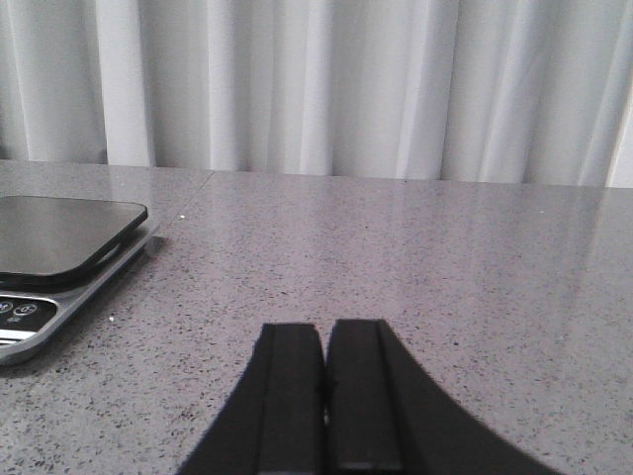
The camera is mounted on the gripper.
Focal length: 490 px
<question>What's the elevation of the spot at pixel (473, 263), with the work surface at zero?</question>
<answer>It's 0.0 centimeters up.</answer>
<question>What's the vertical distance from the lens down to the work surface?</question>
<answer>The camera is at 17.5 centimeters.</answer>
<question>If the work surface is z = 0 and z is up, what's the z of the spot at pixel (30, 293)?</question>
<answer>Its height is 2.3 centimeters.</answer>
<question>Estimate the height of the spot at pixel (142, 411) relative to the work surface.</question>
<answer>Its height is 0.0 centimeters.</answer>
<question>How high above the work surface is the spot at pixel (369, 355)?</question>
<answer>Its height is 12.0 centimeters.</answer>
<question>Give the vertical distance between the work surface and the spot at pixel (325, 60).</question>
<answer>It's 15.6 centimeters up.</answer>
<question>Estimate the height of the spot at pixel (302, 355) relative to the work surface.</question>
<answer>It's 12.1 centimeters up.</answer>
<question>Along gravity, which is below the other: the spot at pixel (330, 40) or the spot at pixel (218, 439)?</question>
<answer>It's the spot at pixel (218, 439).</answer>
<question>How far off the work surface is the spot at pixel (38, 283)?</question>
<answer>Its height is 2.9 centimeters.</answer>
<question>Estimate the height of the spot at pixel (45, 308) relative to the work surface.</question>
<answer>It's 2.2 centimeters up.</answer>
